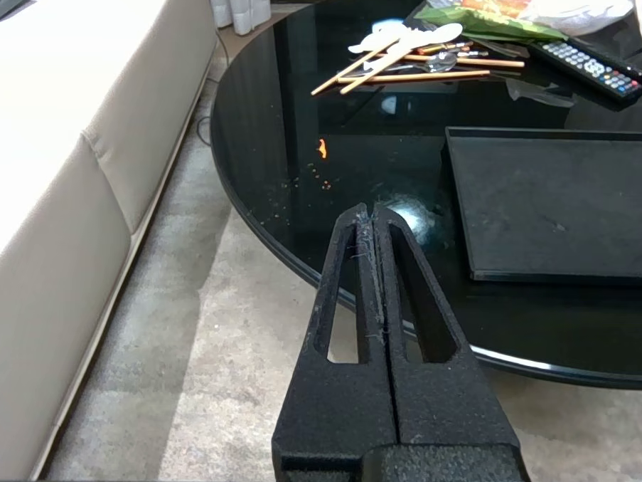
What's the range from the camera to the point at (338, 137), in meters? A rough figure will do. around 0.65 m
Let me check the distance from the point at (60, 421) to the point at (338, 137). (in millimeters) around 598 mm
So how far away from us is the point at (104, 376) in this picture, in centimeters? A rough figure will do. around 90 cm
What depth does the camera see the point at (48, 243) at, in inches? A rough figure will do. around 26 in
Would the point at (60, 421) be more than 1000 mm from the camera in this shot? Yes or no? no
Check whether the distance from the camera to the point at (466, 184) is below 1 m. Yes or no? yes
